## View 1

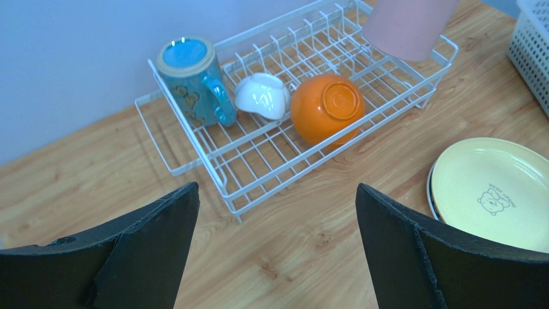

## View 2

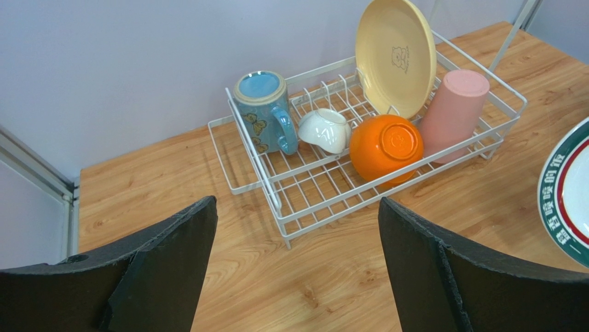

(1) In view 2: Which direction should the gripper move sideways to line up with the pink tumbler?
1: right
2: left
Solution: 1
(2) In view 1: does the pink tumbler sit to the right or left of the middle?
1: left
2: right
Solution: 2
